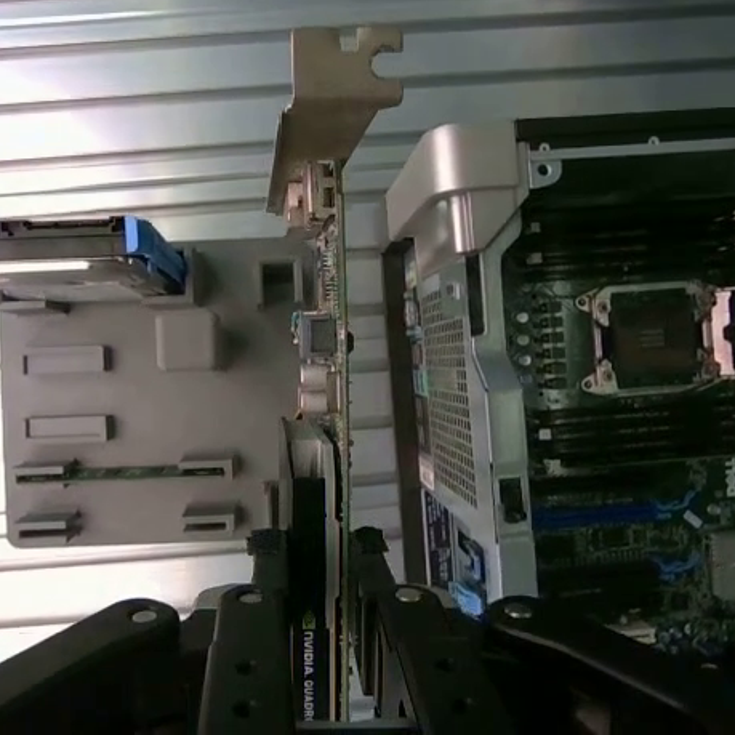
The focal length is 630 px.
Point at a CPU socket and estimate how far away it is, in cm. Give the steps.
Pixel: (650, 327)
Edge pixels: (594, 342), (711, 334)
Size in the image = sqrt((711 - 594)^2 + (342 - 334)^2) = 117 px
Actual size ≈ 8.0 cm
Depth = focal length * actual size / size in the image = 630 * 8.0 / 117 = 43.1 cm
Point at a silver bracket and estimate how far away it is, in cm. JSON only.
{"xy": [349, 85], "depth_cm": 12.2}
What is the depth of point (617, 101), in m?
0.449
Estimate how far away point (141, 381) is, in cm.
43.5
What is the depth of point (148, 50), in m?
0.444
